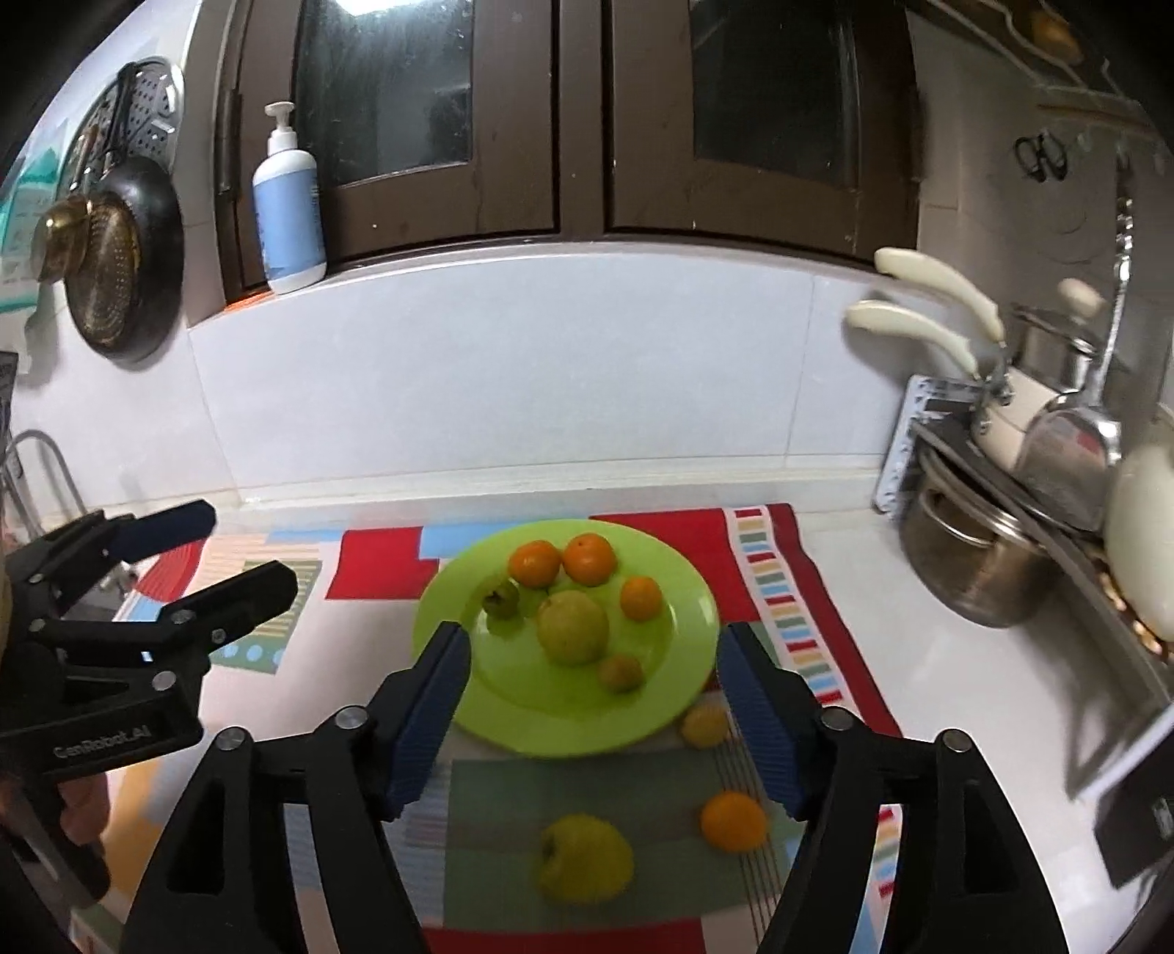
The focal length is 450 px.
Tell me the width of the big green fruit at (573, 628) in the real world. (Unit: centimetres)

4.8

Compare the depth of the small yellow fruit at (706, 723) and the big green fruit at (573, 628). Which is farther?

big green fruit

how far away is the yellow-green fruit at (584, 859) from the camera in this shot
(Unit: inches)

6.2

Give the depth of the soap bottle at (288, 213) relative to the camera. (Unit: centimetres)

25.5

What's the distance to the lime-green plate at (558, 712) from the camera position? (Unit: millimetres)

258

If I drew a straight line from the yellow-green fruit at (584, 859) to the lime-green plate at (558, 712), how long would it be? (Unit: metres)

0.108

